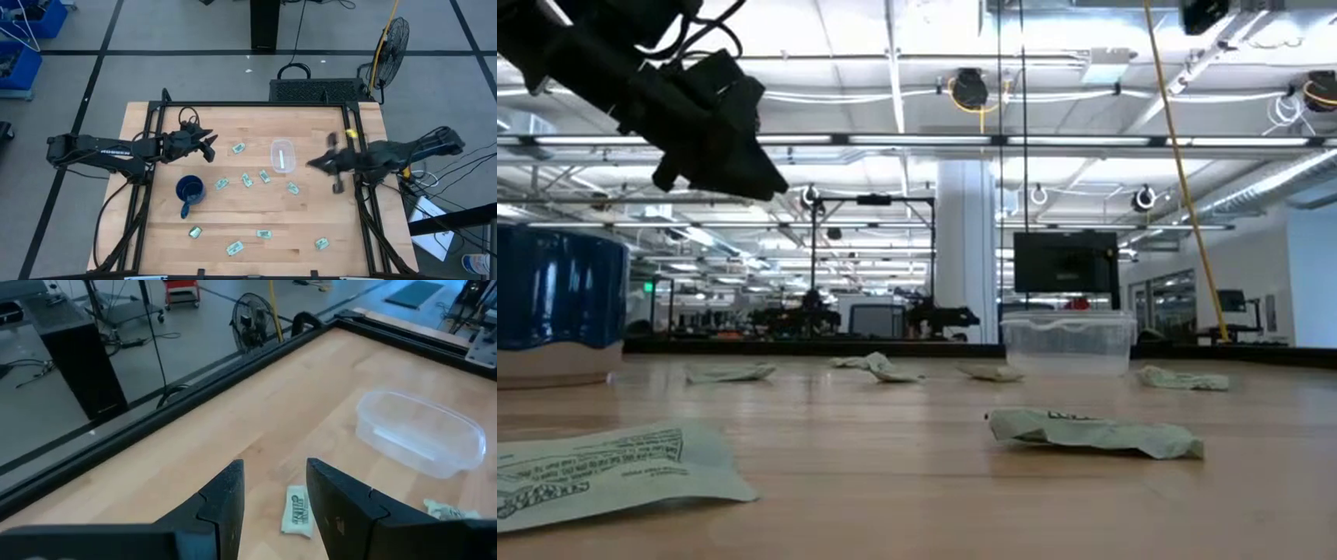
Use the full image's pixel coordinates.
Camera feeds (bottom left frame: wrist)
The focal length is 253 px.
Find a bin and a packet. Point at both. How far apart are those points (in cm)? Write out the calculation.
Bin: at (420, 432), depth: about 36.6 cm
Packet: at (296, 510), depth: about 27.5 cm
Gap across the image: about 21.6 cm
Depth gap = 36.6 - 27.5 = 9.1 cm
Distance = sqrt(gap across the image^2 + depth gap^2) = sqrt(21.6^2 + 9.1^2) = 23.4 cm
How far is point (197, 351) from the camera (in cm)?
222.3
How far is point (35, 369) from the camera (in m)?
1.930
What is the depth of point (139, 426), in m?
0.343
